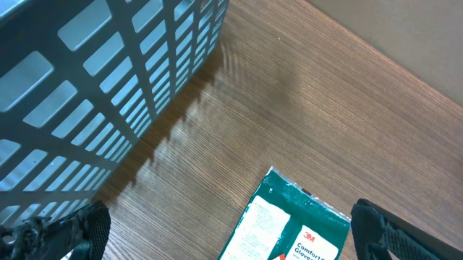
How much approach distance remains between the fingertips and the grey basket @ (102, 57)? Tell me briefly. 2.4 inches forward.
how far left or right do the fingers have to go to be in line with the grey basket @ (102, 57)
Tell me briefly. Roughly 2.8 inches to the left.
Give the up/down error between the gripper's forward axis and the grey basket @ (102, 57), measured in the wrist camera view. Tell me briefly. The grey basket @ (102, 57) is 2.1 inches up.
